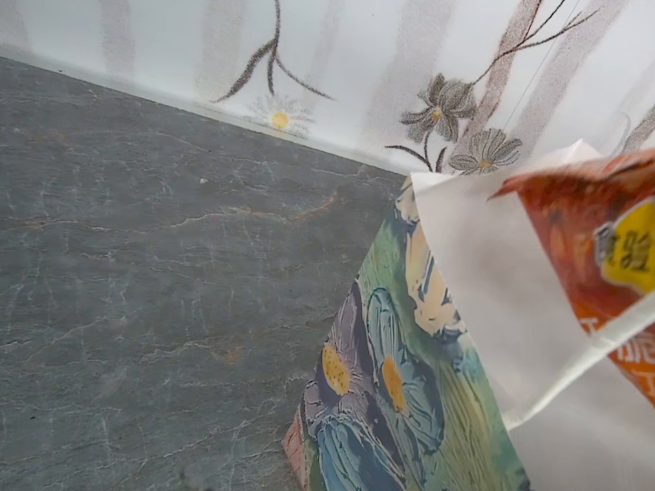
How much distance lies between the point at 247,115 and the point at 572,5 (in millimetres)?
403

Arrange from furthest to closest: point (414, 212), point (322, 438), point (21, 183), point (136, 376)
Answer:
point (21, 183), point (136, 376), point (322, 438), point (414, 212)

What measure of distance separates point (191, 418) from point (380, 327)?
8.78 inches

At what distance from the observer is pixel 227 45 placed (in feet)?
1.73

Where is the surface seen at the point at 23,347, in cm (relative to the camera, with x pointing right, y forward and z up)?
(-19.7, 34.9, -6.7)

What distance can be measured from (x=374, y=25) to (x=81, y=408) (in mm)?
427

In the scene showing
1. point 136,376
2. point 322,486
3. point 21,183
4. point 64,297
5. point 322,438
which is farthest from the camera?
point 21,183

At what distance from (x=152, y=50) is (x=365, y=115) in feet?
0.78

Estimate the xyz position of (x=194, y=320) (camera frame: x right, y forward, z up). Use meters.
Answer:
(-0.102, 0.387, -0.058)

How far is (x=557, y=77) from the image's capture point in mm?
516

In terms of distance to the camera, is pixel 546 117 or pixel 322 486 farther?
pixel 546 117

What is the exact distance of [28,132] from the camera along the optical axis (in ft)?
1.53

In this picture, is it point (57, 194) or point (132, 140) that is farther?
point (132, 140)

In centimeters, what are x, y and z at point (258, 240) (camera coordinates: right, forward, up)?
(-6.1, 45.3, 0.3)

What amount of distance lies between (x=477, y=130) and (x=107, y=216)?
434mm

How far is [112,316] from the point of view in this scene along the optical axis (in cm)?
37.5

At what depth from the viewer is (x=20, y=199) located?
1.379 feet

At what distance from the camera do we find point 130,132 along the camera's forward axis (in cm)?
49.7

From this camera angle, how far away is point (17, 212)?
41.3 cm

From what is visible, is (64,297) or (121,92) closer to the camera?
(64,297)

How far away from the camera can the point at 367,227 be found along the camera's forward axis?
0.50 metres

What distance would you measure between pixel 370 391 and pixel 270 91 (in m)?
0.44

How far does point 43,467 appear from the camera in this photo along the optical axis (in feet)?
1.01
